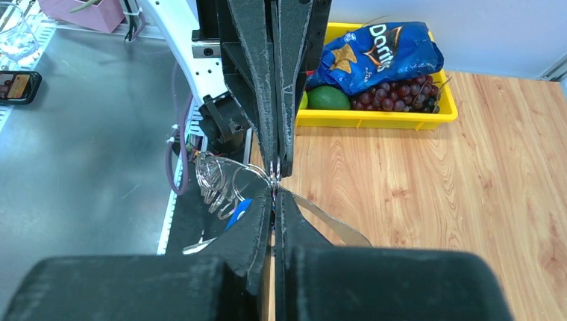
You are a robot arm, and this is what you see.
How much distance separates the camera from the surface at column 393, row 30? Answer: 64.0 cm
Relative to the surface at column 313, row 0, how far back does the surface at column 518, row 70 sit? Answer: 67.1 cm
Am I right that the surface at column 445, row 197 is closer to the camera than the surface at column 383, row 287, or not? (yes/no) Answer: no
Along the viewing direction, how far away is the surface at column 392, row 104? Answer: 59.5 cm
Could you work out the distance between the surface at column 392, row 104 and the surface at column 445, row 197? Answer: 20.2 cm
